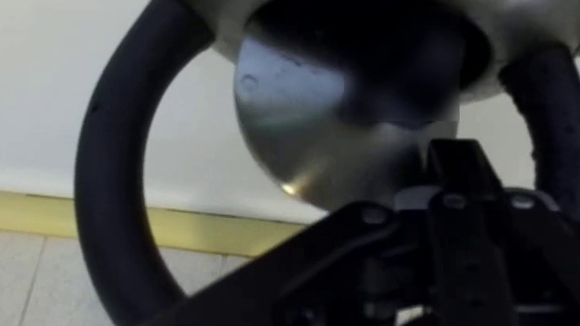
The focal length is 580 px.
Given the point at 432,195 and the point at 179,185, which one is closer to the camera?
the point at 432,195

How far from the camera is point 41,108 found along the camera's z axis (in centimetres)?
34.0

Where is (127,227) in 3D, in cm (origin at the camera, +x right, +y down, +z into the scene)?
(-3.7, 1.5, 14.0)

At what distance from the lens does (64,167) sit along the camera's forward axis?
0.335m

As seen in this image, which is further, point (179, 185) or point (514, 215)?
point (179, 185)

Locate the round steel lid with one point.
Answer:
[303,148]

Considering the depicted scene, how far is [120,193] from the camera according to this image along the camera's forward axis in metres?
0.142

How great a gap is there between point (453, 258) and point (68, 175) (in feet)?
0.920

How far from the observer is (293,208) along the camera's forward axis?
312 mm

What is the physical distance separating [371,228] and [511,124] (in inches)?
8.68

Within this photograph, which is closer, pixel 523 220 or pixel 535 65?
pixel 523 220

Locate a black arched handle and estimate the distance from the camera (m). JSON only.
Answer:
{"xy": [110, 186], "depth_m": 0.142}

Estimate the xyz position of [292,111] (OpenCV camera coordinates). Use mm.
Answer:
(1, -13, 148)

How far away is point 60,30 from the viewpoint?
0.344 meters

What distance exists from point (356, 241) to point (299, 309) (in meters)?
0.019

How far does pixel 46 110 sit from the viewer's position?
1.114ft

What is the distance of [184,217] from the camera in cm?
33.6

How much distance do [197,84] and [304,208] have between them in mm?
93

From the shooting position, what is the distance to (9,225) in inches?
14.47
